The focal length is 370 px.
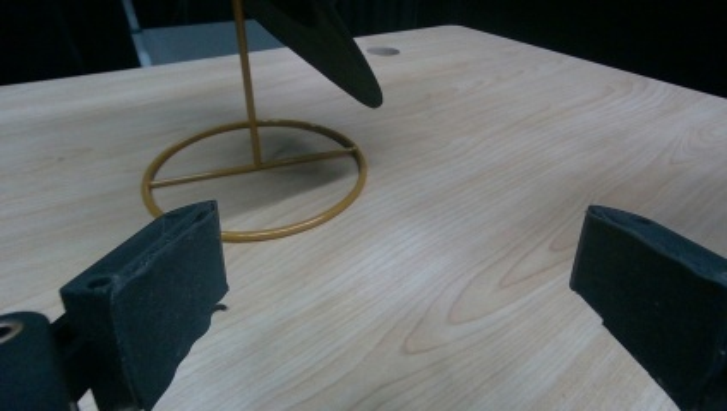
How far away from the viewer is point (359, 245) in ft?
0.707

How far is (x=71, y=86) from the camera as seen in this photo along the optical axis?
1.313 ft

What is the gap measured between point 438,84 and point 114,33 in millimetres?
1494

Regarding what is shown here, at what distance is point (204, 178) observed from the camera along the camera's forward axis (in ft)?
0.866

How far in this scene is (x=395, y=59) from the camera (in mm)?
520

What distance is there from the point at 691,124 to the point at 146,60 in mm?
1705

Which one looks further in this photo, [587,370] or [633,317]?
[587,370]

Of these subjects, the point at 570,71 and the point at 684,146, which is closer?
the point at 684,146

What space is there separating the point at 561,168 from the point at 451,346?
0.201m

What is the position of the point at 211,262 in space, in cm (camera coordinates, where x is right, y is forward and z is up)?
(-3.5, 8.5, -1.3)

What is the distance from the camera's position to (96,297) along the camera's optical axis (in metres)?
0.056

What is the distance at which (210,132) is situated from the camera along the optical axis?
31.6cm

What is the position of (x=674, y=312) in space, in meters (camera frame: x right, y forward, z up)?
(0.056, 0.066, -0.019)

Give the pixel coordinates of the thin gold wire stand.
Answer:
(258, 166)

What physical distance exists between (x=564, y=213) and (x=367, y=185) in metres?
0.135

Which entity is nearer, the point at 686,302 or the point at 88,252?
the point at 686,302

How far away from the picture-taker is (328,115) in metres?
0.361

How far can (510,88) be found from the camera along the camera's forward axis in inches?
17.49
